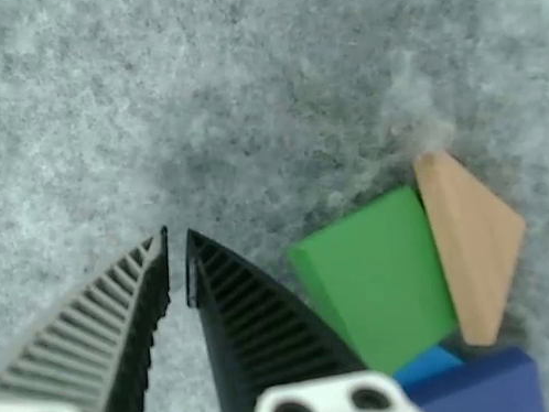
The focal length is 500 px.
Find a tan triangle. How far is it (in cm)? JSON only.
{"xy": [467, 237], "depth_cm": 11.1}
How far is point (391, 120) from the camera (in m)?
0.12
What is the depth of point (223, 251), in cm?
11.1
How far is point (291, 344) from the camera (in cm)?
8.8
